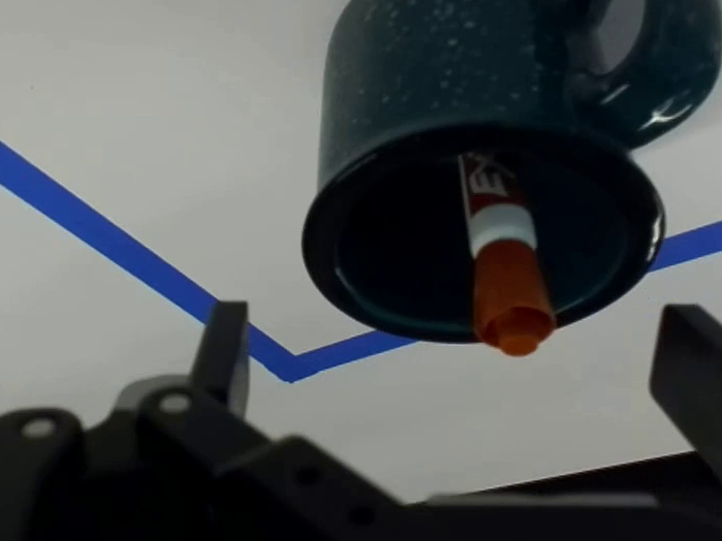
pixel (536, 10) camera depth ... 225 mm
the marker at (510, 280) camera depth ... 192 mm
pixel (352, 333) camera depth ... 440 mm
